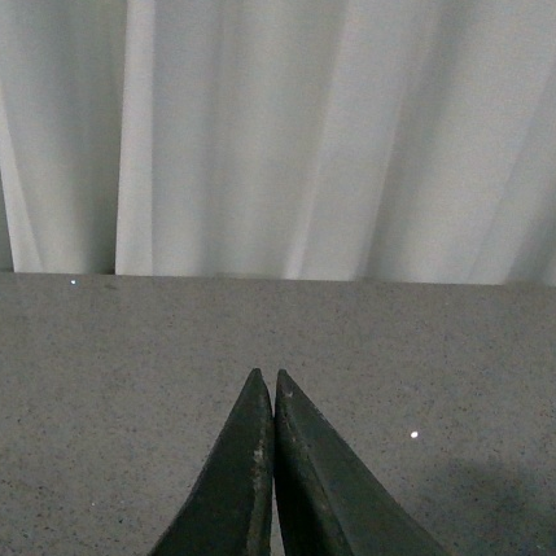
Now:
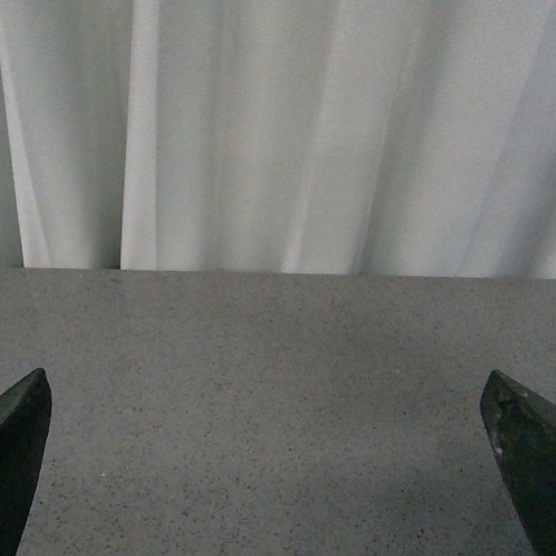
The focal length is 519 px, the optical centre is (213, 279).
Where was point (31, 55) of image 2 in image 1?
[18, 48]
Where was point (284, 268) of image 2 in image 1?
[286, 273]
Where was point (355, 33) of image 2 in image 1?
[366, 26]
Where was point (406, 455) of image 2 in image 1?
[417, 482]
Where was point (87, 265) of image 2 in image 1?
[80, 268]
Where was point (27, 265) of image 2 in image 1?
[17, 269]
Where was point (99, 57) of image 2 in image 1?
[91, 50]
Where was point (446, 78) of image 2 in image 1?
[461, 75]
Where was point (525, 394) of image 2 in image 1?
on the gripper
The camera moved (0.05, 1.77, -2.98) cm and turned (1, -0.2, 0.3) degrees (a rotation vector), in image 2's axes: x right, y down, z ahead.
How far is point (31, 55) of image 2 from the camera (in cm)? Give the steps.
Match in image 1: (18, 48)
Lens distortion: small
Corrected for the turn = (18, 48) rotated by (-1, 0.2, -0.3) degrees = (20, 60)
Parallax in x = 20 - 31 = -11 px
Pixels from centre = 20 - 213 = -193 px
Depth = (focal length * move right - pixels from centre * move ahead) / parallax = (519 * 0.05 - (-193) * (-2.98)) / (-11) = (25.95 - 575.14) / (-11) = -549.19 / (-11) = 49.9 cm
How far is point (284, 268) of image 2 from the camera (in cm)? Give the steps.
Match in image 1: (286, 273)
Lens distortion: small
Corrected for the turn = (286, 273) rotated by (-1, 0.2, -0.3) degrees = (288, 282)
Parallax in y = 282 - 268 = 14 px
Pixels from centre = 282 - 279 = 3 px
Depth = (focal length * move down - pixels from centre * move ahead) / parallax = (519 * 1.77 - 3 * (-2.98)) / 14 = (918.63 - (-8.94)) / 14 = 927.57 / 14 = 66.3 cm
